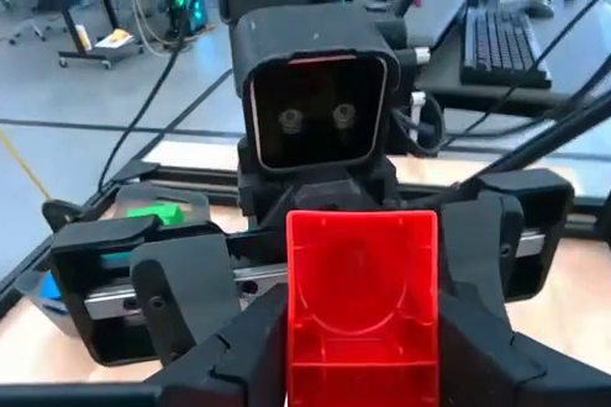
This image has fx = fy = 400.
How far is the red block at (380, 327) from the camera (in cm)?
8.6
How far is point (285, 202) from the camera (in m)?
0.151
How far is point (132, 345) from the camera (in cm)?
15.6
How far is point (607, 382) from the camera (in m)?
0.054
